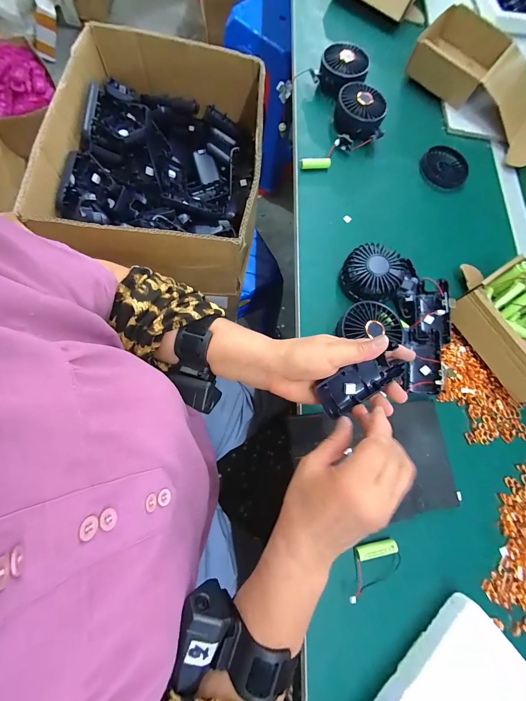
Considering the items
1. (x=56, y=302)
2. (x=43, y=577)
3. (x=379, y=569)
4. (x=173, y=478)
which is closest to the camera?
(x=43, y=577)

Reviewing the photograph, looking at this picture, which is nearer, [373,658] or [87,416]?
[87,416]

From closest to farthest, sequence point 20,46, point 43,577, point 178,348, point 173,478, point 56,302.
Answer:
point 43,577 → point 56,302 → point 173,478 → point 178,348 → point 20,46

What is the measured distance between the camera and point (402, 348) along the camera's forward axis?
0.950ft

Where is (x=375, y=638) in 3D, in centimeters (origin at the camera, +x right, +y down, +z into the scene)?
(12.9, 33.0, 31.9)

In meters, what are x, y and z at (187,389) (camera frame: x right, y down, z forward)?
(-0.080, 0.041, 0.295)

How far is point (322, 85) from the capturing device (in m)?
0.507

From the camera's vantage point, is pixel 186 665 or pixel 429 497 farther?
pixel 429 497

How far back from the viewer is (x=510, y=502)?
0.372 metres

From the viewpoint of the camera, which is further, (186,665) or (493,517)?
(493,517)

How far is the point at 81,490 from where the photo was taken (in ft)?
0.549

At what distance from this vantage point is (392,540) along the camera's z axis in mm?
342

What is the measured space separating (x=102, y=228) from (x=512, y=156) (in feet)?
2.386

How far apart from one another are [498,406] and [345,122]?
52.2 centimetres

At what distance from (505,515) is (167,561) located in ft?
1.405

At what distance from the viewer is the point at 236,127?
51.5cm

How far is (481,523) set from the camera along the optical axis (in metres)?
0.366

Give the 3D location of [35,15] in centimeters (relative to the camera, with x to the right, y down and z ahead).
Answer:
(-91.1, -134.0, 111.3)

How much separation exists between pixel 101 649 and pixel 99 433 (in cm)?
11.7

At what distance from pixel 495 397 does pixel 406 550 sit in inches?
9.74

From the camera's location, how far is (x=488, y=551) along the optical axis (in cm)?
35.7

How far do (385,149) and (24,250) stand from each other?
57.6 cm

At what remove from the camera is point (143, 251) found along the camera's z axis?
355 millimetres
